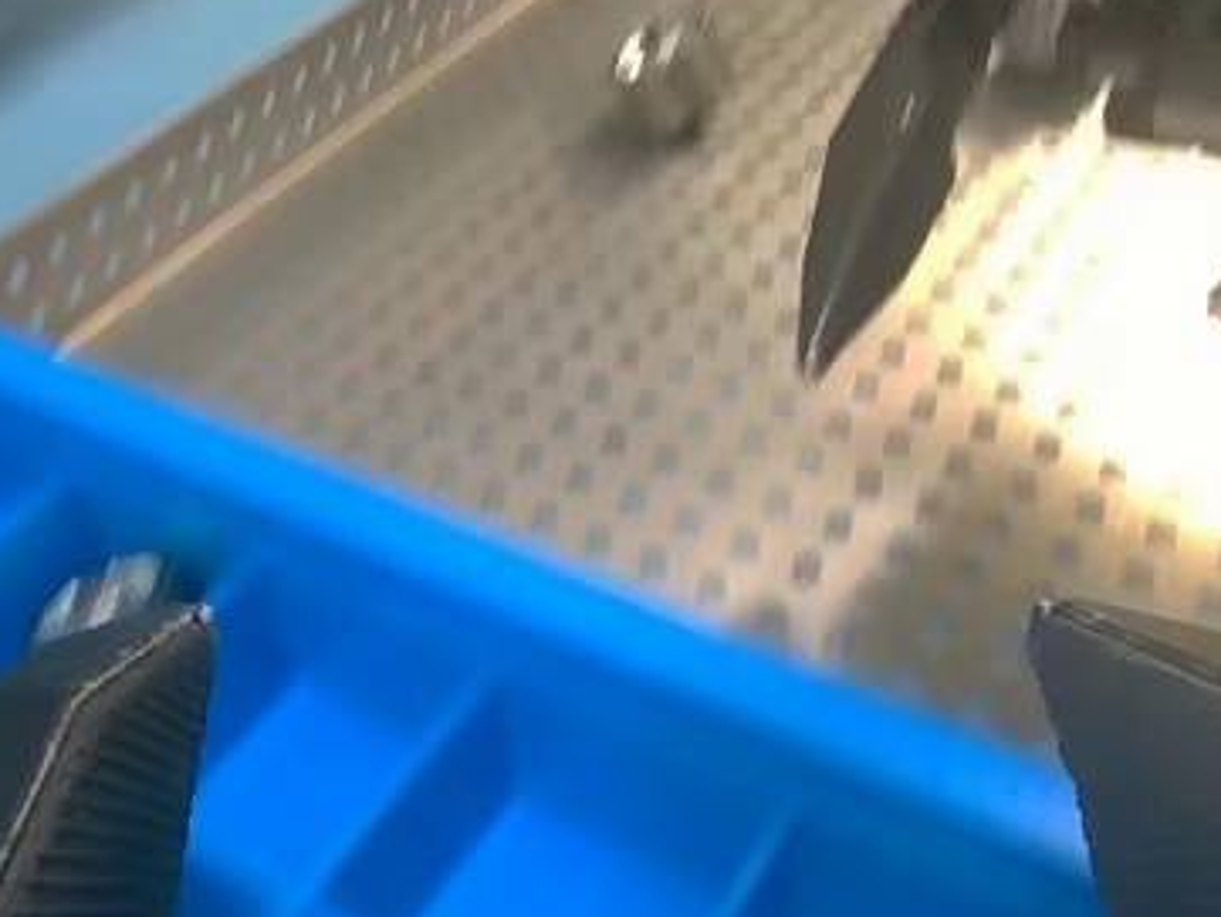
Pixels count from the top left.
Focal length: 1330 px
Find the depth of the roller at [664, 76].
40.3 centimeters
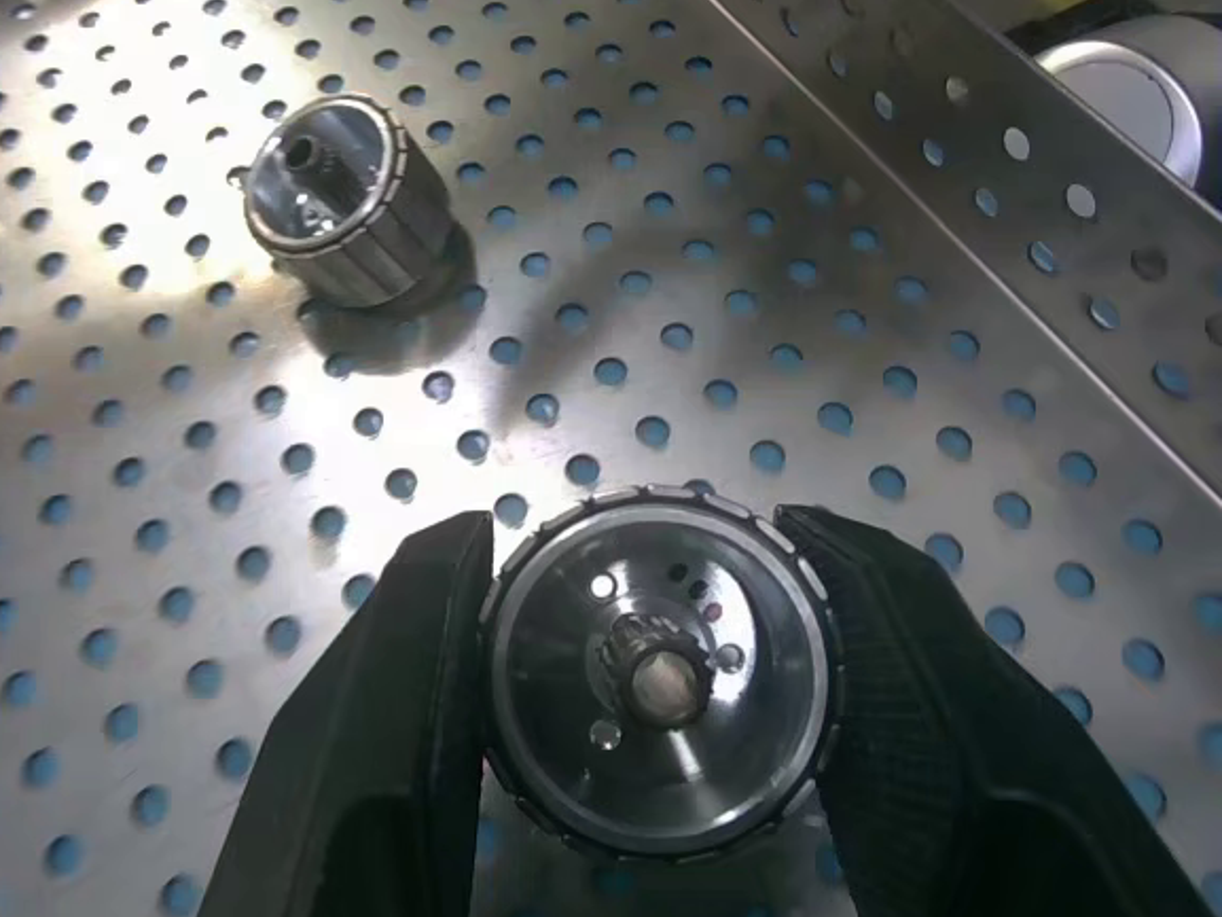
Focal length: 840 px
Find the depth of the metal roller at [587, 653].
9.0 centimeters
